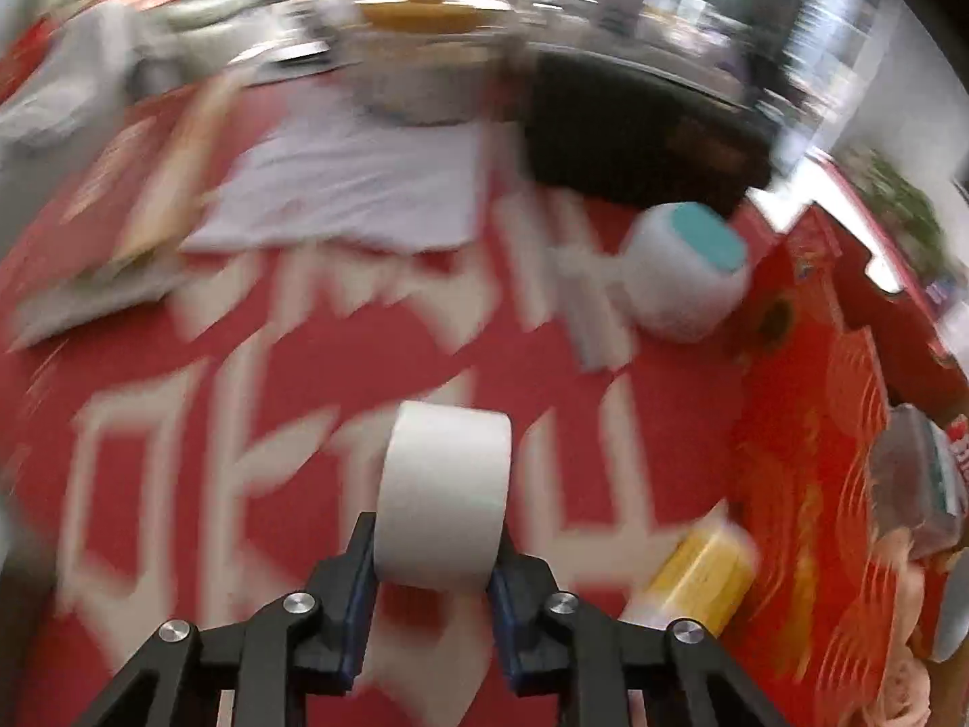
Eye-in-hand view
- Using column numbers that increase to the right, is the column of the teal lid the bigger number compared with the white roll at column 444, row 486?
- Yes
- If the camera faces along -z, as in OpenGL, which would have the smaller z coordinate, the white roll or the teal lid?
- The teal lid
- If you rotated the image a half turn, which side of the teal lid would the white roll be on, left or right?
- Right
